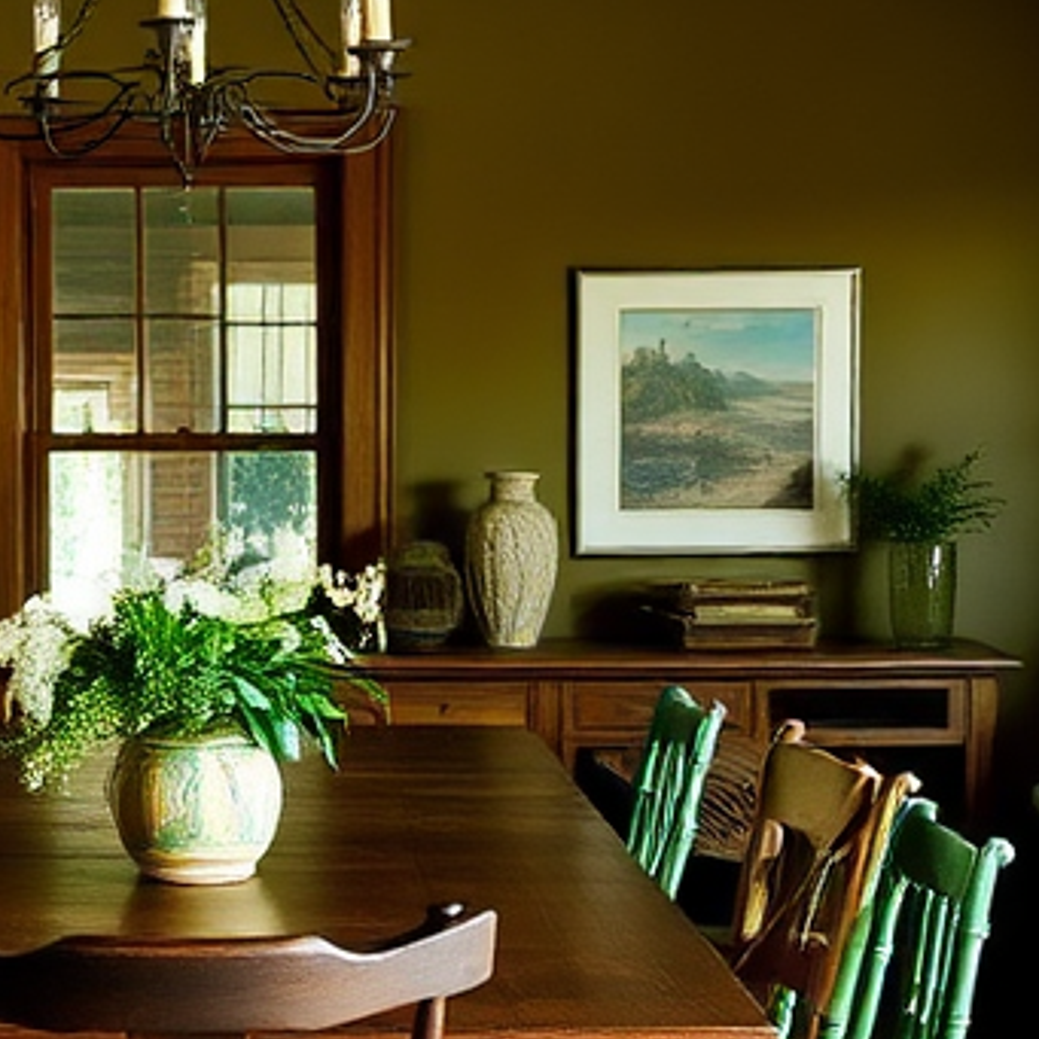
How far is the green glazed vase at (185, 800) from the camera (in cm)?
340.2
